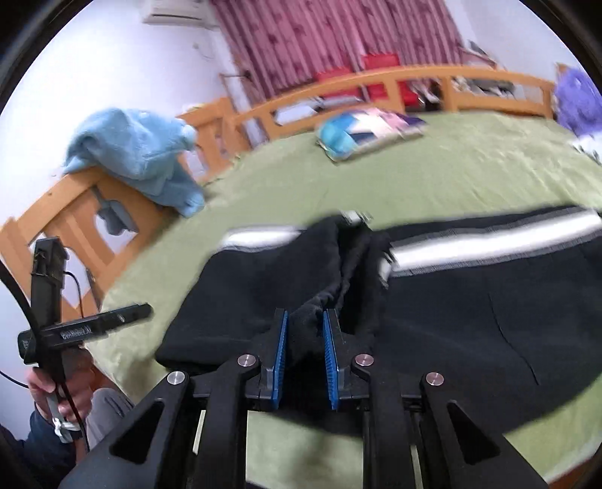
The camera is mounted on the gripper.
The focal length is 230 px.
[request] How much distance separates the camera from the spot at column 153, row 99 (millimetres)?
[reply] 1208 mm
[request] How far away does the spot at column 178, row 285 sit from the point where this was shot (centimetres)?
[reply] 40.4 cm
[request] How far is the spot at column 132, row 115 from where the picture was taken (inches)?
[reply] 18.3 in
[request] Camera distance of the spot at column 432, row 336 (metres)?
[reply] 0.175 m
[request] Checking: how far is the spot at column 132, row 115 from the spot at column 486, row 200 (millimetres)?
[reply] 922 mm
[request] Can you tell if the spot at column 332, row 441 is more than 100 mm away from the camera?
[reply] Yep
